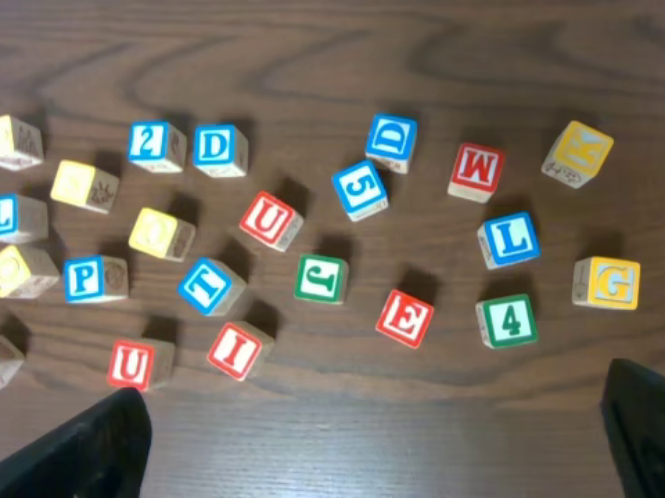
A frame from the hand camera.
(1) If you counted objects on each side of the photo's vertical midline, which side's count, right or left, would leave out the yellow-faced cube at (85, 186)?
Solution: Right.
(2) Swinging the camera left or right: which one points it more at the light-wood cube at (9, 137)?
Solution: Left.
